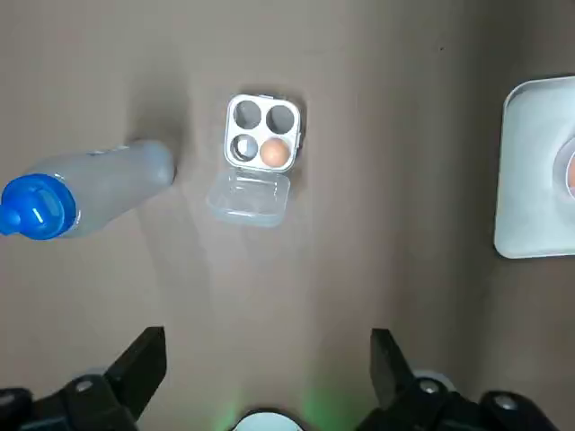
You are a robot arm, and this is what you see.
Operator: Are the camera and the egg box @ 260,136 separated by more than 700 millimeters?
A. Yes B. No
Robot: B. No
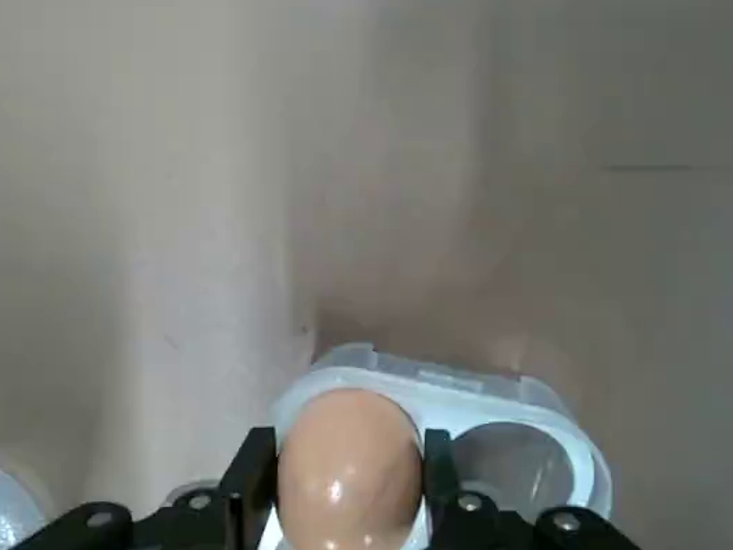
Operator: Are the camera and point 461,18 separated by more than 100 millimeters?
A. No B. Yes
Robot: B. Yes
